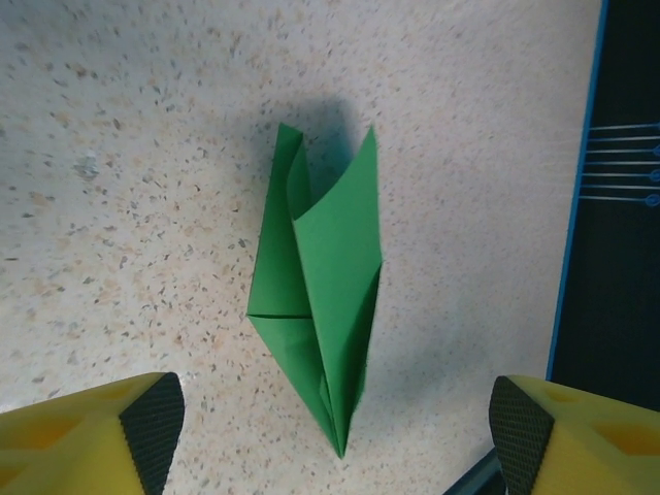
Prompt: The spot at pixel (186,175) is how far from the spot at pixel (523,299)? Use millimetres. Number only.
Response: 461

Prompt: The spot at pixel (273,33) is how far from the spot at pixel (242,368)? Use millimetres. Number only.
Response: 165

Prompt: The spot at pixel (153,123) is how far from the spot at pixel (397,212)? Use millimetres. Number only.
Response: 173

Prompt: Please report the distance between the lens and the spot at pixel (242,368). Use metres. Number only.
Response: 0.204

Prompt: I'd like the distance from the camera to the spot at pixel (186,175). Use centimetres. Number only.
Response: 16.9

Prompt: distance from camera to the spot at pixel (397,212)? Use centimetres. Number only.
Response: 28.2

